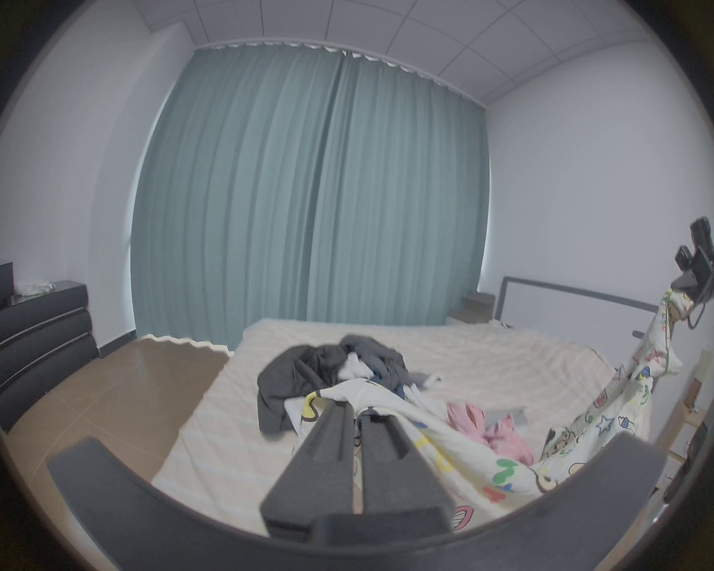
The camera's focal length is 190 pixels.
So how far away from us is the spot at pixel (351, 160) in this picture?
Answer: That's 130.7 centimetres.
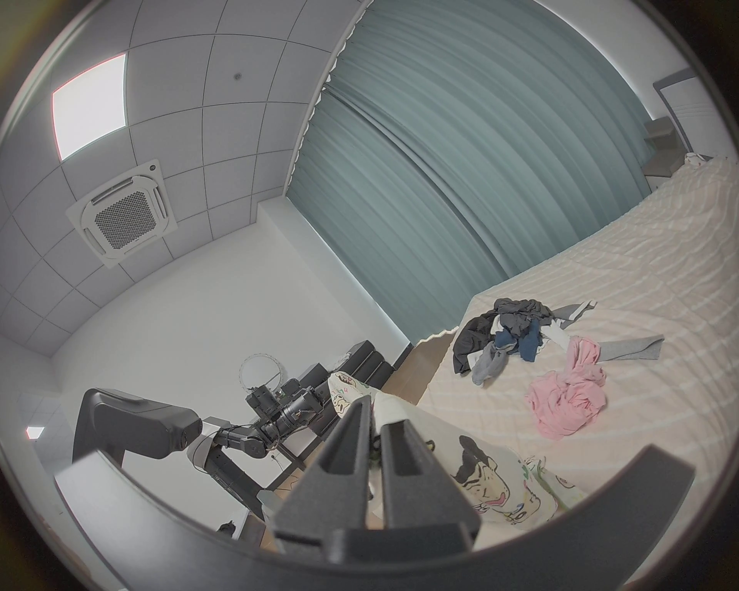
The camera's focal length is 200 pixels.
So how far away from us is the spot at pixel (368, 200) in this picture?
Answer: That's 192.6 centimetres.
